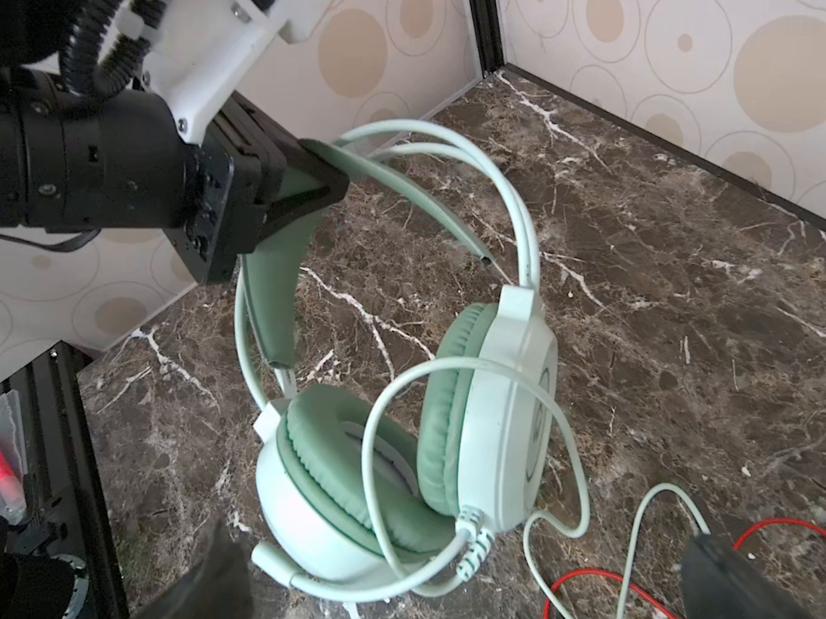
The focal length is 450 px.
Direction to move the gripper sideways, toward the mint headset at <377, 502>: left.
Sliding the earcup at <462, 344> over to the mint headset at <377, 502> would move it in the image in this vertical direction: down.
